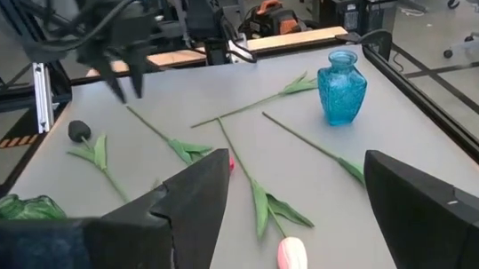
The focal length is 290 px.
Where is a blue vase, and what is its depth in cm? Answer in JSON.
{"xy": [343, 83], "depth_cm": 46.1}
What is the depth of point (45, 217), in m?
0.354
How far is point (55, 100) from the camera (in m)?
0.639
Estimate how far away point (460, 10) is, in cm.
315.8
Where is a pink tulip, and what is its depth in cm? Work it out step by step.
Pixel: (291, 255)
Opposite edges: (278, 253), (306, 253)
Size in the image = 306 − 278 = 28 px
Actual size ≈ 3.1 cm
Distance from the camera = focal length × actual size ÷ size in the image = 290 × 3.1 ÷ 28 = 32.1 cm
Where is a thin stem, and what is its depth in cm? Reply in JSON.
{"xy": [157, 131], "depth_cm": 53.6}
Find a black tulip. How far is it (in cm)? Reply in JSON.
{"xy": [78, 128], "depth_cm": 53.1}
